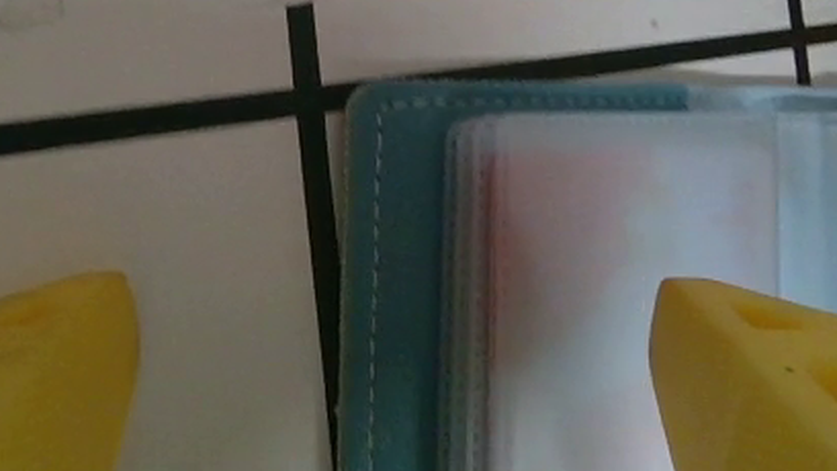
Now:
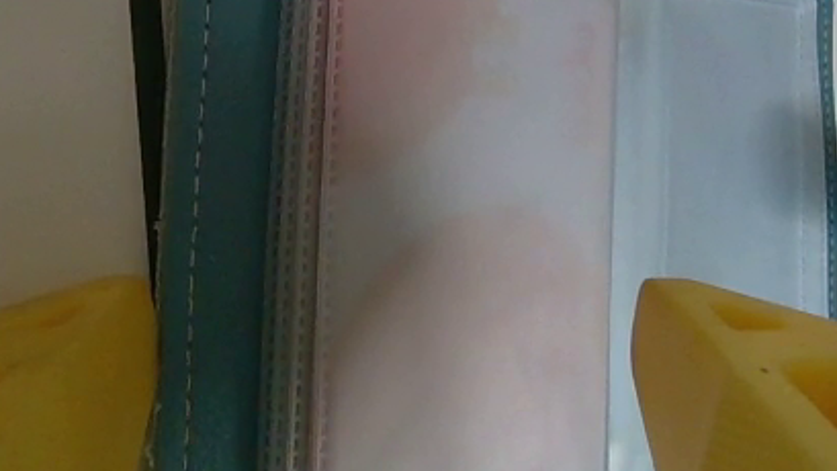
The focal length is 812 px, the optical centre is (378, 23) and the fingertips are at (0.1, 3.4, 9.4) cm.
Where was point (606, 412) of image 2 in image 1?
out of view
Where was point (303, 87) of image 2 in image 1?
[468, 278]
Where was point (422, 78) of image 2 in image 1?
[581, 260]
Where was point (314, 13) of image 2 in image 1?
[475, 207]
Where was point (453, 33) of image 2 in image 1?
[609, 212]
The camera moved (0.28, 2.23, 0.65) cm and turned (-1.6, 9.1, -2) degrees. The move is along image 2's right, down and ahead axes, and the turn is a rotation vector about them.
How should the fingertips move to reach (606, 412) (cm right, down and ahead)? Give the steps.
In image 1: out of view, so can't triangulate
Depth by eye ≈ 13.0 cm
Right of the camera = (x - centre x) × depth / focal length = (606 - 378) × 13.0 / 812 = 3.7 cm
Down from the camera = (y - centre y) × depth / focal length = (412 - 23) × 13.0 / 812 = 6.2 cm
Offset = (right, down, depth) - fingertips = (3.7, 6.2, 13.0) - (0.1, 3.4, 9.4) = (3.6, 2.8, 3.6) cm
Would closing now pinch that exact spot? no
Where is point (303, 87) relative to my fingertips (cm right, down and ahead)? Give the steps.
In image 1: (468, 278)
Lens distortion: small
Without the rotation = (468, 278) rotated by (1.6, -9.1, 2) degrees = (330, 253)
Parallax in y = 253 - 87 = 166 px
Pixels from centre = 253 - 23 = 230 px
Depth = (focal length × move down - pixels from centre × move ahead) / parallax = (812 × 2.23 - 230 × 0.65) / 166 = (1810.76 - 149.5) / 166 = 1661.26 / 166 = 10.0 cm
Right of the camera = (x - centre x) × depth / focal length = (303 - 378) × 10.0 / 812 = -0.9 cm
Down from the camera = (y - centre y) × depth / focal length = (87 - 23) × 10.0 / 812 = 0.8 cm
Offset = (right, down, depth) - fingertips = (-0.9, 0.8, 10.0) - (0.1, 3.4, 9.4) = (-1.0, -2.6, 0.6) cm
Would closing now pinch that exact spot? no
